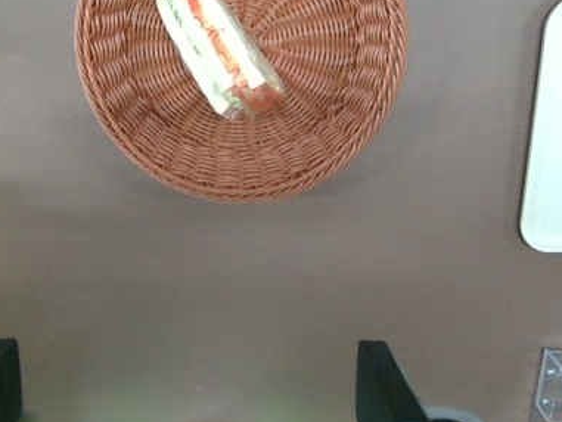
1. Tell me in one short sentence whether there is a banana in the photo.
No, there is no banana in view.
2. I'd like to know the vertical offset, gripper frame, from my fingers' line to the basket at (x=335, y=121). (Unit: mm) Leave out the unit. Count up as positive.
+29
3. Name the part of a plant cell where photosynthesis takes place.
The chloroplast
4. Along the approach vector, what's the offset from the TCP to the basket at (x=335, y=121)? (Unit: mm) Leave out the unit.
403
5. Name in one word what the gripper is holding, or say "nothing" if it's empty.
Nothing
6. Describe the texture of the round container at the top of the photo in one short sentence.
It has a woven texture, with thin reddish-brown strands interlaced all the way around.
7. fingertips to the sandwich at (x=219, y=46), forward component along the tool axis only? (Unit: mm) Leave out the unit.
318
